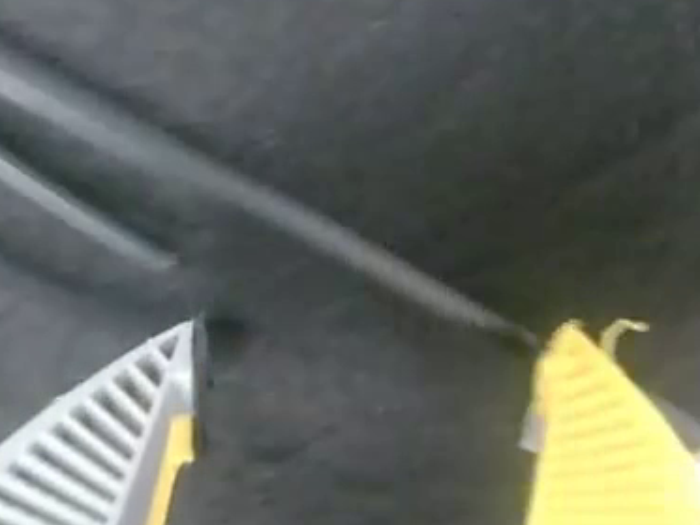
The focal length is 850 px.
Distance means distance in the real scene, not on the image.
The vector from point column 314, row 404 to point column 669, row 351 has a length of 57 mm.
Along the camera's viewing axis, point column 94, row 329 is 128 mm out.
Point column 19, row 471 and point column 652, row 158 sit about 94 mm from each other.
